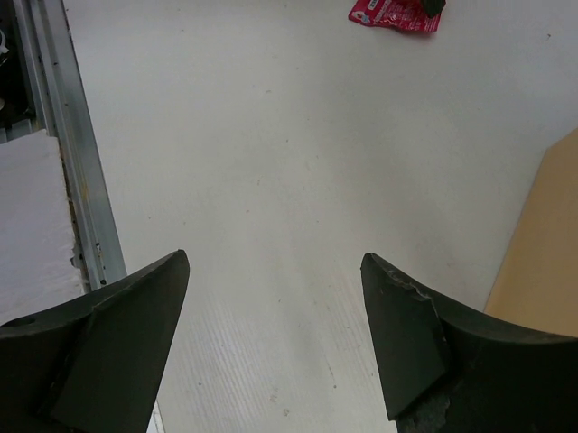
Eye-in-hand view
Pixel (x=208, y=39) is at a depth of 429 millimetres.
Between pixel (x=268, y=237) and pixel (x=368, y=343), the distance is 137 millimetres.
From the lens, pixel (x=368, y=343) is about 322 millimetres away.
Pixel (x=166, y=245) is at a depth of 357 millimetres.
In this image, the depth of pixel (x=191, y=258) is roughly 352 millimetres.
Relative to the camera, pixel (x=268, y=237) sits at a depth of 354 millimetres.
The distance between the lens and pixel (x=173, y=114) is 401 millimetres.
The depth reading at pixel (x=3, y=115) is 407 millimetres.
